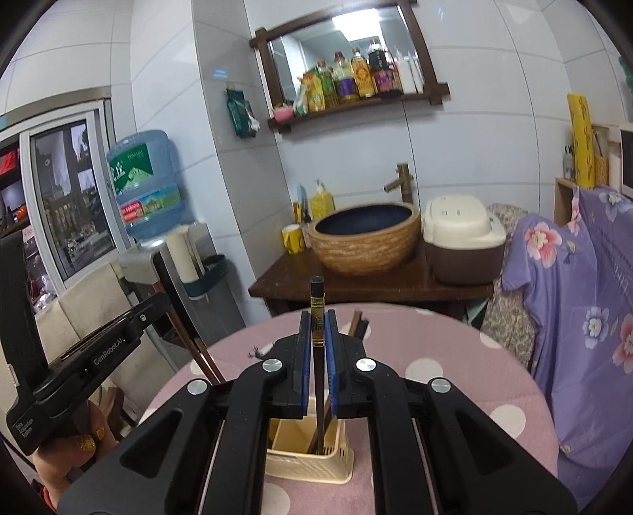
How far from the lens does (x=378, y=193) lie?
998 mm

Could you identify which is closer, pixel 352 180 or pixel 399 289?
pixel 399 289

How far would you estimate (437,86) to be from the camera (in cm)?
66.3

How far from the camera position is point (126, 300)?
2.631ft

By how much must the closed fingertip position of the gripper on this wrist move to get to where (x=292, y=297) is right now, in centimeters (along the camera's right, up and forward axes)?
(-8.0, -9.8, 64.4)

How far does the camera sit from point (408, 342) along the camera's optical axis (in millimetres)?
456

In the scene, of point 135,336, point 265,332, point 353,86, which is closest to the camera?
point 135,336

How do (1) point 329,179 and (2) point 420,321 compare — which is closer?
(2) point 420,321

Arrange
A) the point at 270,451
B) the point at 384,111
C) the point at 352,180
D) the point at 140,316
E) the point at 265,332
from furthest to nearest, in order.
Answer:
the point at 352,180, the point at 384,111, the point at 265,332, the point at 270,451, the point at 140,316

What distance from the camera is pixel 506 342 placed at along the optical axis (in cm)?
52.8

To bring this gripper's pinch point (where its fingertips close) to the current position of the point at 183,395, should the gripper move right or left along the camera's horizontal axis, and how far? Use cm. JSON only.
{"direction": "left", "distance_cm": 4.4}

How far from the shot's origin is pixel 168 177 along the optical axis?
0.729 metres

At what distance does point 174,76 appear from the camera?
0.626m

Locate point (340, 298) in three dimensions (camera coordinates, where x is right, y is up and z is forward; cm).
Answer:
(6.7, -12.4, 70.7)

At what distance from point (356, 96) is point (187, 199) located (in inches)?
30.44

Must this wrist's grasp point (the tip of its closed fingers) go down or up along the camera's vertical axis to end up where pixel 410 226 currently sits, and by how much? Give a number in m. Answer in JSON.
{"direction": "up", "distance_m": 0.123}

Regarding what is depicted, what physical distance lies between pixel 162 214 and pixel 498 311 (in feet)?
3.646

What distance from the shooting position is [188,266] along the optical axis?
27.46 inches

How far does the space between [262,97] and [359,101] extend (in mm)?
477

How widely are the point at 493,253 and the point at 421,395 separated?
0.564 m

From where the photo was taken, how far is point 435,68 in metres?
0.662

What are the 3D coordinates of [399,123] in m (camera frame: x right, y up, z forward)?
(0.329, 0.528, 0.834)

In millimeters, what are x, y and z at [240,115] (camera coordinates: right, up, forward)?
(-279, 510, 753)

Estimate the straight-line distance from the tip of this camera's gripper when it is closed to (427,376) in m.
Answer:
0.357

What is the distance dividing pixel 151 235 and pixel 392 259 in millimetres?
821

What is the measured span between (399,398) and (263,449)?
4.2 centimetres
